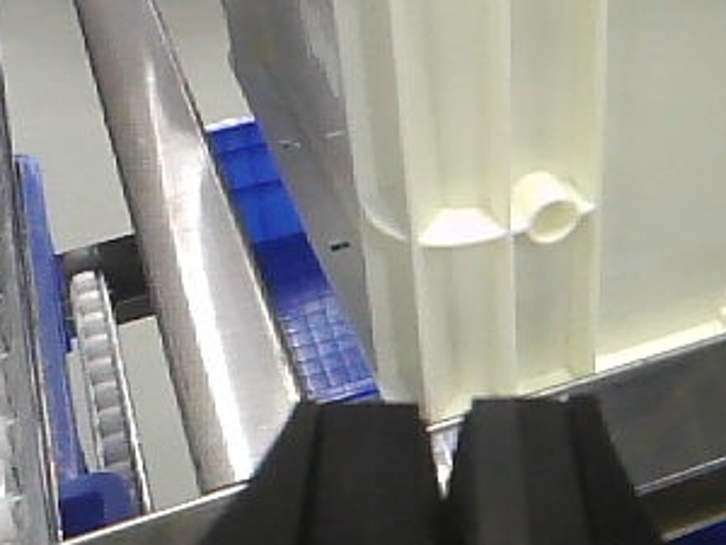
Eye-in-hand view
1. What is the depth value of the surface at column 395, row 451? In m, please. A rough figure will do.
0.11 m
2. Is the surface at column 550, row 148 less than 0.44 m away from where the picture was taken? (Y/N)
Y
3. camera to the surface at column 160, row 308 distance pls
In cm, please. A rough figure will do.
42 cm
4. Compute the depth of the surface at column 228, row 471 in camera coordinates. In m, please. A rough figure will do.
0.37 m
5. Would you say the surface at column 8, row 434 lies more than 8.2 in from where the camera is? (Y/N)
Y
